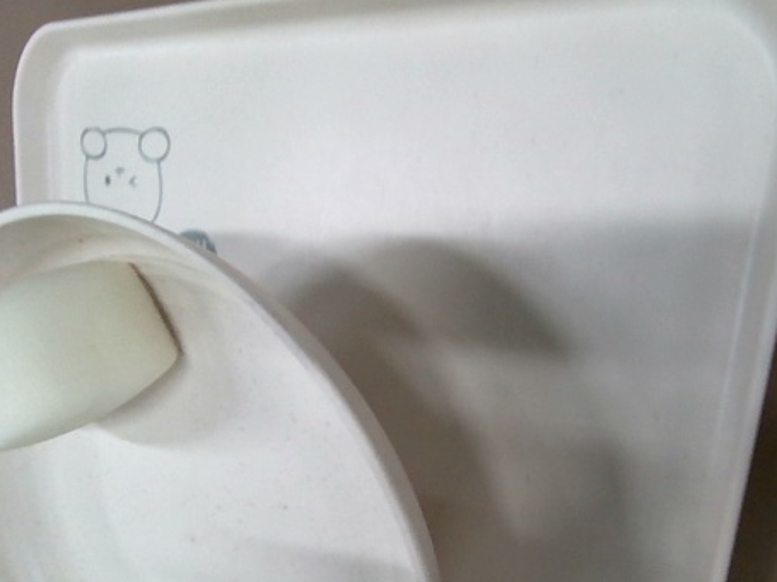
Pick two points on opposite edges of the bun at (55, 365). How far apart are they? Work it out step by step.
True span ≈ 4.0 cm
Endpoints: (14, 283), (85, 425)
Span in the image = √((85 - 14)² + (425 - 283)²) = 159 px
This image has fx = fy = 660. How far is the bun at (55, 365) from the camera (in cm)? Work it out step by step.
Depth = focal length × true span / span in the image = 660 × 4.0 / 159 = 16.6 cm
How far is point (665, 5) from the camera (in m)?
0.146
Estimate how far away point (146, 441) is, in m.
0.210
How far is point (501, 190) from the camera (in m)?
0.175
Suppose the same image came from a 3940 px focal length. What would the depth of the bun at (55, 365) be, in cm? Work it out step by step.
Depth = focal length × true span / span in the image = 3940 × 4.0 / 159 = 99.1 cm
